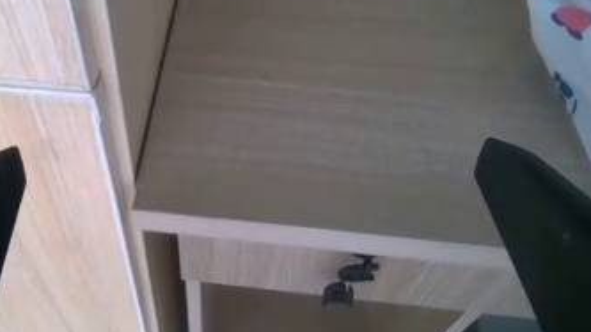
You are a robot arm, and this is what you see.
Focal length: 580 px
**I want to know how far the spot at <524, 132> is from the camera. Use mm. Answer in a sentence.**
The camera sees the spot at <524, 132> at a depth of 491 mm.

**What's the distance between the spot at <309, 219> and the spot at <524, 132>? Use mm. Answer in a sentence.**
The distance separating the spot at <309, 219> and the spot at <524, 132> is roughly 192 mm.

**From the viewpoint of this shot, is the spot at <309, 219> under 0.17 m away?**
Nope.

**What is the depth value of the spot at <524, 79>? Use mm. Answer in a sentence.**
The distance between the lens and the spot at <524, 79> is 527 mm.

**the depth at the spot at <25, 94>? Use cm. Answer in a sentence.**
The spot at <25, 94> lies at roughly 30.9 cm from the camera.

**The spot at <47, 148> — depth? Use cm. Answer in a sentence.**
The camera sees the spot at <47, 148> at a depth of 34.8 cm.

